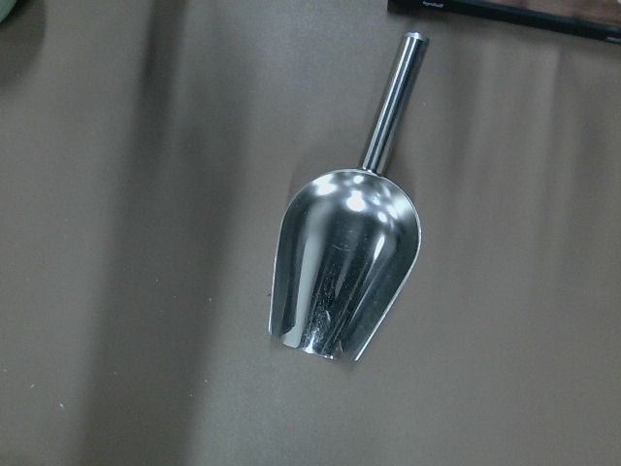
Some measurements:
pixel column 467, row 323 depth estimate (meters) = 0.353
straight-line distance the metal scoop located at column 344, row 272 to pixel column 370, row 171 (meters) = 0.073
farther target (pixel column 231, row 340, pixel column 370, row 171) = pixel column 231, row 340
